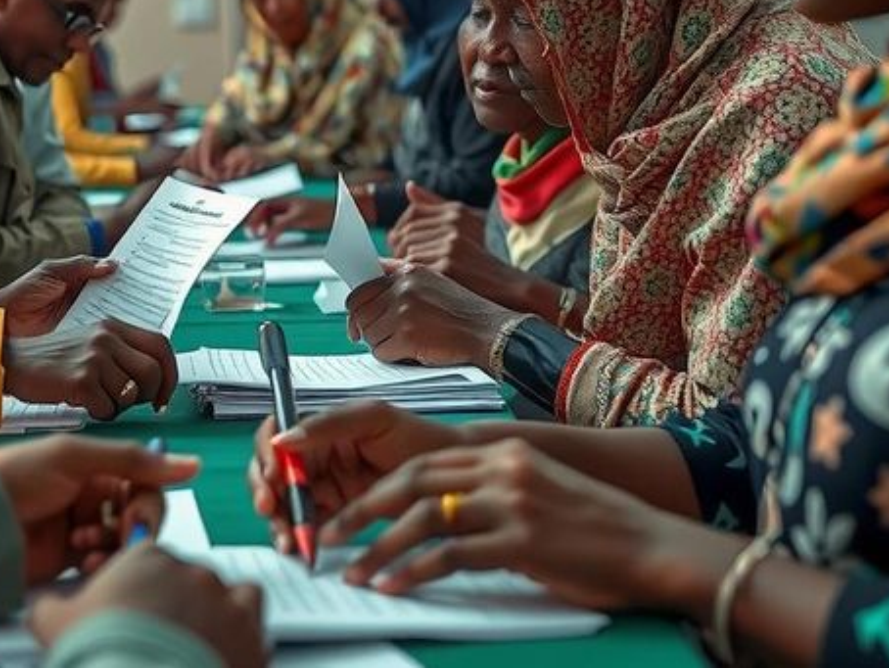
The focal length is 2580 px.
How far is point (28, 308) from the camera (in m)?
2.353
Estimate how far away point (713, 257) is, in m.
2.190
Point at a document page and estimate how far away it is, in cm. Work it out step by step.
Pixel: (390, 612)
Endpoints: (183, 557), (604, 623)
Apparent size = √((604 - 183)² + (623 - 557)²) = 426 px
Real size ≈ 27.4 cm
Distance = focal length · real size / apparent size = 2580 · 27.4 / 426 = 165.9 cm
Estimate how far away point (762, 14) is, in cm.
232.9
